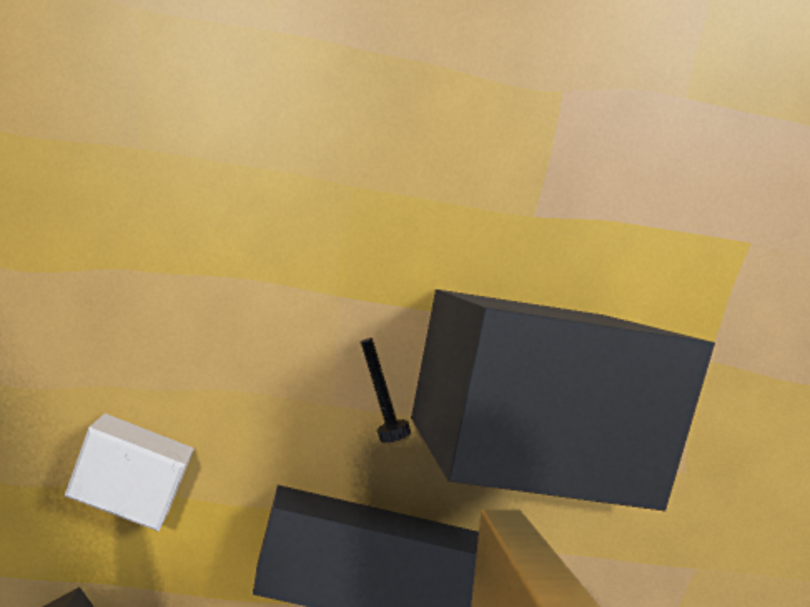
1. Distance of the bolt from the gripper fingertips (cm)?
8
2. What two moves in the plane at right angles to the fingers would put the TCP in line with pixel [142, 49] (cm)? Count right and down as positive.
-3, -10
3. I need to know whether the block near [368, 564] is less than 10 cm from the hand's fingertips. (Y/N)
Y.
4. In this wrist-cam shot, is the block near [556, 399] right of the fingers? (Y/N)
Y.
